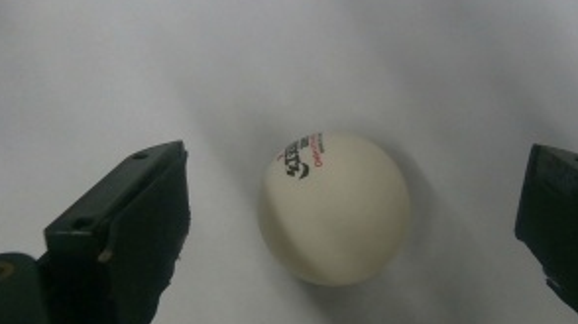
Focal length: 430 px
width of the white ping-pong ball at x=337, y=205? Around 37 mm.
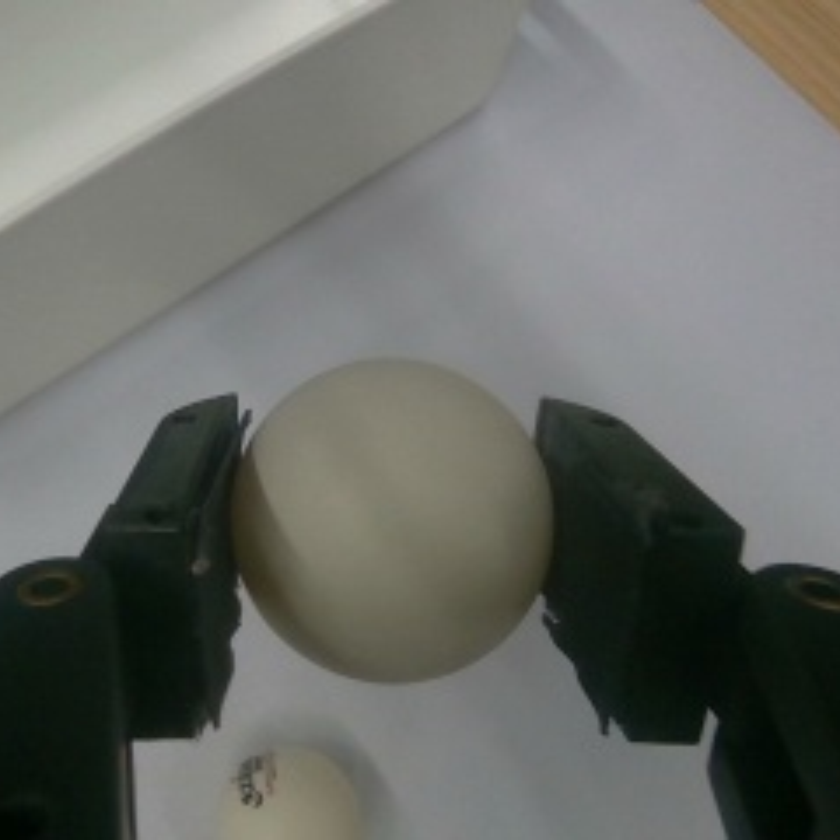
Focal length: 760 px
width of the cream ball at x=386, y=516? Around 39 mm.
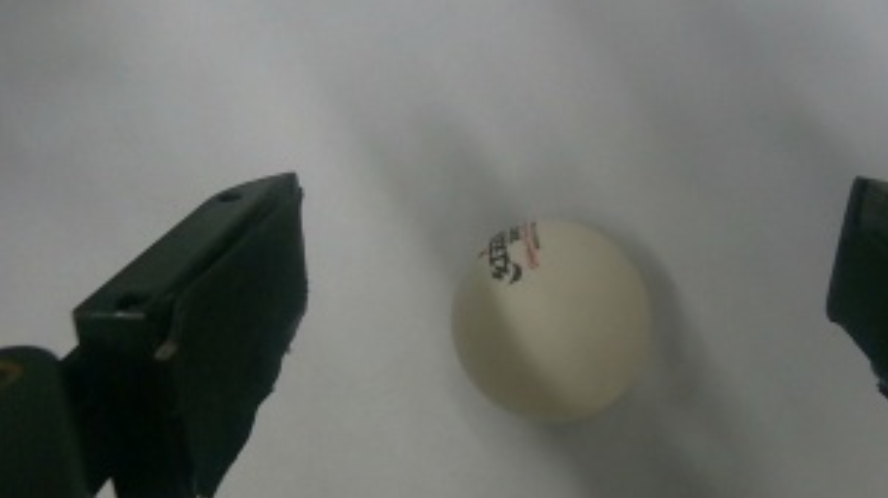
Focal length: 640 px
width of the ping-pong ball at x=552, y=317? Around 39 mm.
